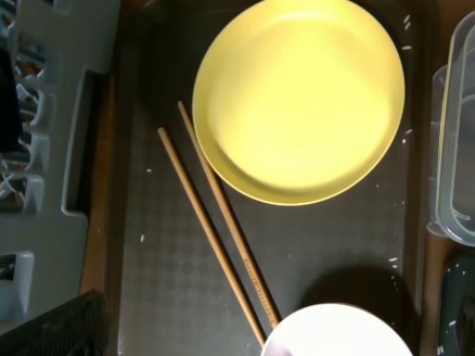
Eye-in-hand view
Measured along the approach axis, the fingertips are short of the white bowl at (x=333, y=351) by 0.14 m.
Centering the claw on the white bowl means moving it 0.05 m to the right and 0.17 m down.
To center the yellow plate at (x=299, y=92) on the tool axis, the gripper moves 0.02 m to the right and 0.02 m up.
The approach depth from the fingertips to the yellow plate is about 0.26 m.
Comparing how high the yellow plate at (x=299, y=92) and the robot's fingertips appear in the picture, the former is higher.
